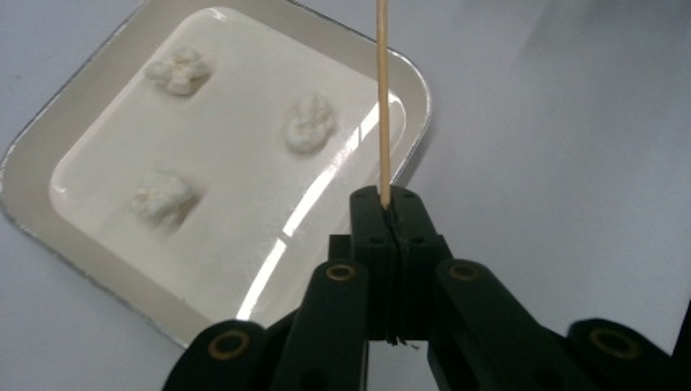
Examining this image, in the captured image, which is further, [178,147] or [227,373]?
[178,147]

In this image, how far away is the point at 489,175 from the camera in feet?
0.542

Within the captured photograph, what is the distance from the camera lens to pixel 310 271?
0.153 meters

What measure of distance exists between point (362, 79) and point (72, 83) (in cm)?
13.4

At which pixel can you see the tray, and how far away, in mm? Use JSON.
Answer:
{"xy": [411, 90], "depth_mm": 166}

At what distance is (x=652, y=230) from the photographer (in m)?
0.157

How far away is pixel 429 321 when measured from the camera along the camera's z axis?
0.078 meters

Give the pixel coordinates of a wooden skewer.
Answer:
(383, 98)

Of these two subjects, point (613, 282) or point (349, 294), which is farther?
point (613, 282)

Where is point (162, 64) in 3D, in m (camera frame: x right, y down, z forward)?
(-0.087, -0.062, 0.167)

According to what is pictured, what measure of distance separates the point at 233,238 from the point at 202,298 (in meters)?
0.028

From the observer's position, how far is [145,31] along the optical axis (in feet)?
0.576

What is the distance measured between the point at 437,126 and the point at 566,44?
8.5cm

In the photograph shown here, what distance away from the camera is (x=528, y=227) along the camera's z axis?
15.8 cm

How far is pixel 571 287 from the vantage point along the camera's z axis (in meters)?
0.151

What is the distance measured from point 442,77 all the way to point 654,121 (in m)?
0.104

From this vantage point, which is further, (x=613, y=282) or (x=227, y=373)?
(x=613, y=282)

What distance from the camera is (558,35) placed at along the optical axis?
18.5 centimetres

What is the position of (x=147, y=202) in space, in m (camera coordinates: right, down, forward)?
(-0.084, 0.003, 0.148)
